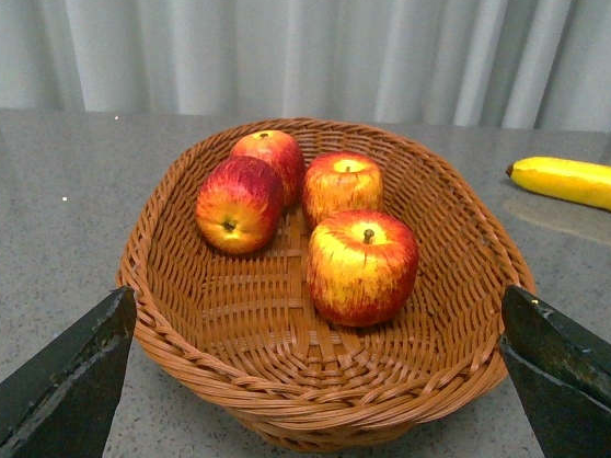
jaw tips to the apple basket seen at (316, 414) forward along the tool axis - 3 cm
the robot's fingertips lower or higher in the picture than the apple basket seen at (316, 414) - higher
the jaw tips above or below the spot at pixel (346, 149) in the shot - below
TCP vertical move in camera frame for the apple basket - down
